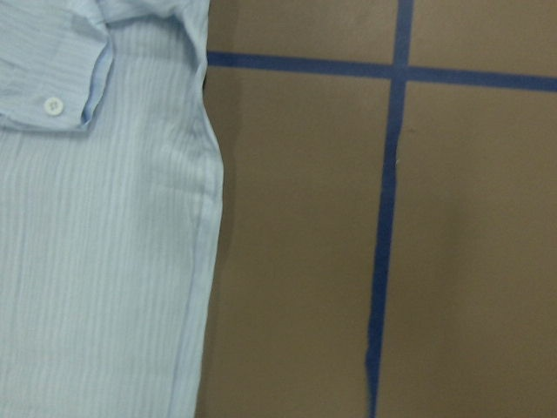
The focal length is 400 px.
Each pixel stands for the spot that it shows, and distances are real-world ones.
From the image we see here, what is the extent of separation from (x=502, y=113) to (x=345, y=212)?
0.118 metres

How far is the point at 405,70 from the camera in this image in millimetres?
262

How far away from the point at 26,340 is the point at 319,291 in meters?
0.199

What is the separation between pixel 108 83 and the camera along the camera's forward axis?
27.1 centimetres

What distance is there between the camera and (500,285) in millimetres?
253

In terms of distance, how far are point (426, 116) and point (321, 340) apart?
159 millimetres

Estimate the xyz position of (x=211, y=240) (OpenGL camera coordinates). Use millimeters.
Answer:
(-44, -22, -263)

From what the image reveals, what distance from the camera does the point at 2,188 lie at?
10.75 inches

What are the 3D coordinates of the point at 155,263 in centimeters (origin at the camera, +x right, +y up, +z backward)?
(-8.2, -3.7, -26.6)

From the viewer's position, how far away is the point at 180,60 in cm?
27.0

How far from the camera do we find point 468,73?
10.22 inches

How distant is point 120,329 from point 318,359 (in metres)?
0.131

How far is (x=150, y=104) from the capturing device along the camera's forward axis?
10.62 inches

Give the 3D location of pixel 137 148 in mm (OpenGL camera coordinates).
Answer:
(-95, 40, -269)

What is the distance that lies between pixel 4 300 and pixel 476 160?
0.325 metres

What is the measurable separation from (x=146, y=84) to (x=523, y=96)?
9.68 inches

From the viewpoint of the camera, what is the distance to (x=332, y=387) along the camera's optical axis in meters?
0.257

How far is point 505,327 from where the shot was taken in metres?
0.251
